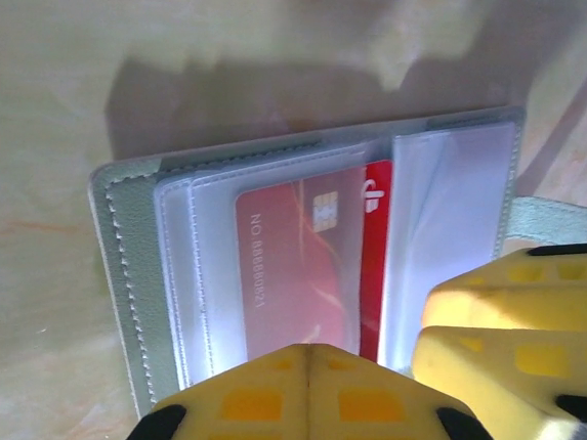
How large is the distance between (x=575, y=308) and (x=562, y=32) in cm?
12.6

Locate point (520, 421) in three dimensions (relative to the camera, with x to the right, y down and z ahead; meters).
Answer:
(0.043, 0.038, 0.075)

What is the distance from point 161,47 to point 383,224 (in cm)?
8.0

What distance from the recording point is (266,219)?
0.101 metres

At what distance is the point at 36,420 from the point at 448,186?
0.135 meters

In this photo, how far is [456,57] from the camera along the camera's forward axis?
0.436 feet

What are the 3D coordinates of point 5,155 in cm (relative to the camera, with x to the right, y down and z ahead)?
(-5.4, -1.2, 7.6)

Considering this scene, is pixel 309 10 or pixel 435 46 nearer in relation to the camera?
pixel 309 10

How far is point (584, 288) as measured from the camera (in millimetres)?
100

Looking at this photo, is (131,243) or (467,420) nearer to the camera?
(467,420)

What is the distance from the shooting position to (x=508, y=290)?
10.8cm

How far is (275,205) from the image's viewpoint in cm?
10.1

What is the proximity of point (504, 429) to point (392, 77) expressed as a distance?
0.096 meters

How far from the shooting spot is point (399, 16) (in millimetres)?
114

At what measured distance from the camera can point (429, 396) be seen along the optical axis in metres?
0.067

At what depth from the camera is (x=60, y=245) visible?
0.086 meters

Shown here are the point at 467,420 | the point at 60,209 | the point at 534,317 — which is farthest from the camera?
the point at 534,317

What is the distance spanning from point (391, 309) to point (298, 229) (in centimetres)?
5.7

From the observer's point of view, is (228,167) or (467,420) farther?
(228,167)

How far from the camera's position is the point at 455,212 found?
0.146 m

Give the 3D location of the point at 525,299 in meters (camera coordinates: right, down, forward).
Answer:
(0.062, 0.021, 0.106)

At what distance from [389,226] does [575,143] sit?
0.466ft

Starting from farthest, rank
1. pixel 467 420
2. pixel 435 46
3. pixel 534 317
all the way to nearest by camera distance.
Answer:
pixel 435 46 > pixel 534 317 > pixel 467 420
